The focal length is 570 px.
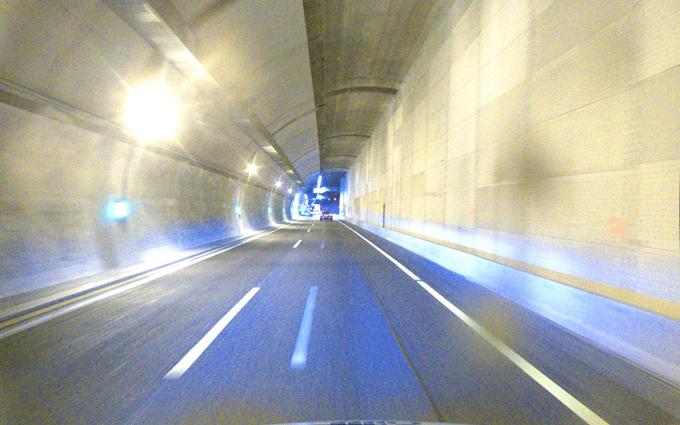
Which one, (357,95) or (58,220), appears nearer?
(58,220)

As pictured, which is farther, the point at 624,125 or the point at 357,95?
the point at 357,95

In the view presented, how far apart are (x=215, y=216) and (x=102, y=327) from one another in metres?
20.1

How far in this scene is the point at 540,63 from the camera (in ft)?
36.2

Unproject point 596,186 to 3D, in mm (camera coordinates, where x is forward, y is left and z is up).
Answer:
(8563, -3761, 319)

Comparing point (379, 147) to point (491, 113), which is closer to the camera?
point (491, 113)

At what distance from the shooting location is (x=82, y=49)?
34.7 feet

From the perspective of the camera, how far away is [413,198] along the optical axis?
27102 mm

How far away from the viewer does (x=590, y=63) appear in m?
8.84

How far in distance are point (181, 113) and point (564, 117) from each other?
39.1ft

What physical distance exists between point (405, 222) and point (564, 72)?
65.7ft

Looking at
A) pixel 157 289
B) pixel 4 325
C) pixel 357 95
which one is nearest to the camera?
pixel 4 325

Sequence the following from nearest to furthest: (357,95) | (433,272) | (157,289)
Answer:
(157,289) → (433,272) → (357,95)

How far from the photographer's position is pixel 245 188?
120ft

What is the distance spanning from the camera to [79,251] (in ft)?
39.6

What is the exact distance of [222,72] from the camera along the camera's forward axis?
57.3ft

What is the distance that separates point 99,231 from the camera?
13337 millimetres

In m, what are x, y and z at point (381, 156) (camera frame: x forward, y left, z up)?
(42.98, -2.74, 3.76)

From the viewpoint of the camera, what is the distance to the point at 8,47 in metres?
8.68

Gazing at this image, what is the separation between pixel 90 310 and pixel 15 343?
2.06 meters

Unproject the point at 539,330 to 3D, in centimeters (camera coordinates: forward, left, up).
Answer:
(730, -247, -148)

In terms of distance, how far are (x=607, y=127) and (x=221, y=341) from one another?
6011mm

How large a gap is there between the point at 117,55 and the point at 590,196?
9.47 metres
